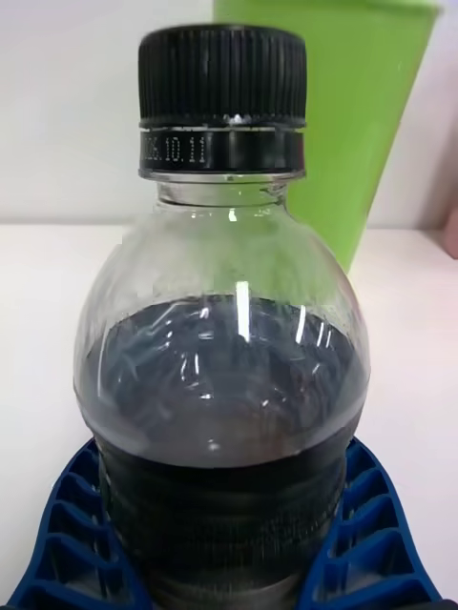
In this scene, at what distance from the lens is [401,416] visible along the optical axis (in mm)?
244

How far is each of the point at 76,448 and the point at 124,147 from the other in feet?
1.017

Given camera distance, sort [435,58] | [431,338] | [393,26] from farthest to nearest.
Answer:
[435,58], [431,338], [393,26]

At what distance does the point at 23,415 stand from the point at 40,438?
23mm

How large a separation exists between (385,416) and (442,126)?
368 millimetres

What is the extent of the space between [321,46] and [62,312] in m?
0.263

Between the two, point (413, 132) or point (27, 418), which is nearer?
point (27, 418)

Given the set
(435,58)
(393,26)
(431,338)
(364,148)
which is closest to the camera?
(393,26)

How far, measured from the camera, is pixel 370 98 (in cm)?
23.8

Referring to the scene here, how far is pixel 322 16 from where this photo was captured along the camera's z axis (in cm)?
20.8

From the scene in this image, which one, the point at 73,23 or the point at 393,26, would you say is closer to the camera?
the point at 393,26

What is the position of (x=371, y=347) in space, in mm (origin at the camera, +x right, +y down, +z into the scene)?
(116, 33, 302)

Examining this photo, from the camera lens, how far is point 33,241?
0.398m

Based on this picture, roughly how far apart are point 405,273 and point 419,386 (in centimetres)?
17.5

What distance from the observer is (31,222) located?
427 millimetres

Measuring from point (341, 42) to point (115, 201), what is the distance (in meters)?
0.288

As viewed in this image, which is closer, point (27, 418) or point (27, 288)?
point (27, 418)

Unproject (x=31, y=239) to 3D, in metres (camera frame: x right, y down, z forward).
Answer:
(-0.212, -0.073, 0.401)

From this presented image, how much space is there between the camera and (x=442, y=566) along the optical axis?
6.68 inches

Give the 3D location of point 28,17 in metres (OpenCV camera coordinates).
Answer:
(-0.173, -0.251, 0.322)

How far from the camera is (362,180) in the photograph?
27.9 cm

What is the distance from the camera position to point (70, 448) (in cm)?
20.8

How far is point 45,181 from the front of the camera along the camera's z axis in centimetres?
40.2
